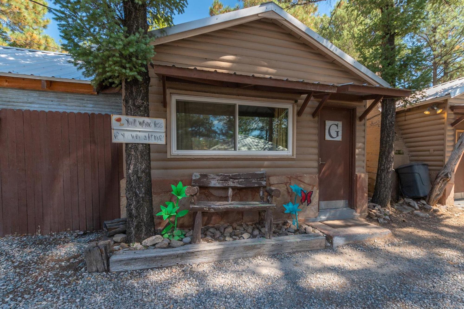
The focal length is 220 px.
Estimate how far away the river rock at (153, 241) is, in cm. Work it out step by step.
Edge pixels: (142, 245), (162, 236)
Physical span ~ 29.5 cm
Apparent span = sqrt((162 - 142)**2 + (245 - 236)**2) = 22 px
Depth = focal length * physical span / apparent span = 220 * 29.5 / 22 = 295.0 cm
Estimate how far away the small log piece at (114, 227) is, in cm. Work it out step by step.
Edge pixels: (103, 229), (126, 225)
Physical span ~ 34.2 cm
Apparent span = sqrt((126 - 103)**2 + (229 - 225)**2) = 23 px
Depth = focal length * physical span / apparent span = 220 * 34.2 / 23 = 327.1 cm
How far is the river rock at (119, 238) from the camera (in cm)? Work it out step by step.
Edge pixels: (112, 238), (126, 238)
Physical span ~ 18.8 cm
Apparent span = 126 - 112 = 14 px
Depth = focal length * physical span / apparent span = 220 * 18.8 / 14 = 295.4 cm
